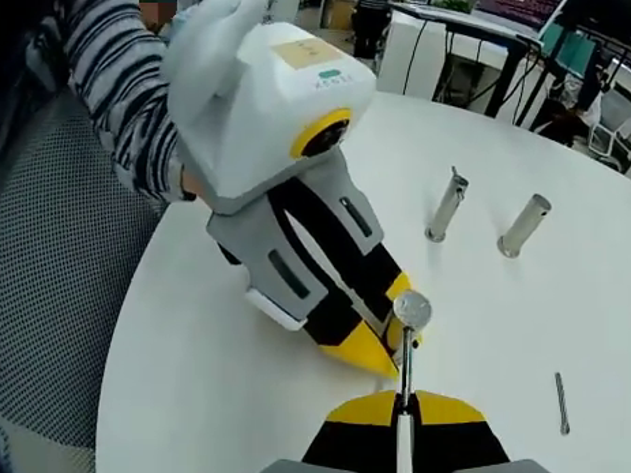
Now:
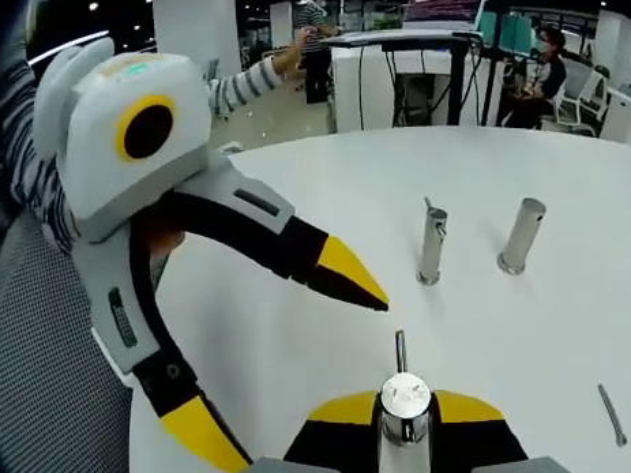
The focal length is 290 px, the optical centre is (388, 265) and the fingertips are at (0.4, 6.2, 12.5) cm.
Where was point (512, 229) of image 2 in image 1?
[517, 218]
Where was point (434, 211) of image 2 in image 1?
[457, 178]
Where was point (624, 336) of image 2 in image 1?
[589, 342]
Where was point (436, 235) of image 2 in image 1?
[455, 198]
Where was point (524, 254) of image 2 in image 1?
[521, 241]
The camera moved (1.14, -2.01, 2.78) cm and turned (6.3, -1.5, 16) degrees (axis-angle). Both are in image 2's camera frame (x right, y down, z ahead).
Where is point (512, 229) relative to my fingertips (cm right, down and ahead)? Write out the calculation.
In image 1: (517, 218)
Lens distortion: too large to triangulate
Estimated depth ≈ 21.5 cm
Right of the camera ≈ 9.9 cm
Down from the camera ≈ -2.8 cm
From the fingertips = (right, down, depth) - fingertips = (9.9, -2.8, 21.5) - (0.4, 6.2, 12.5) = (9.5, -9.0, 9.0) cm
Between the fingers? no
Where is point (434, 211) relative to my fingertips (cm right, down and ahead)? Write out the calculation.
In image 1: (457, 178)
Lens distortion: too large to triangulate
Estimated depth ≈ 18.3 cm
Right of the camera = (x - centre x) × depth / focal length = (434 - 388) × 18.3 / 290 = 2.9 cm
Down from the camera = (y - centre y) × depth / focal length = (211 - 265) × 18.3 / 290 = -3.4 cm
From the fingertips = (right, down, depth) - fingertips = (2.9, -3.4, 18.3) - (0.4, 6.2, 12.5) = (2.5, -9.6, 5.8) cm
Between the fingers? no
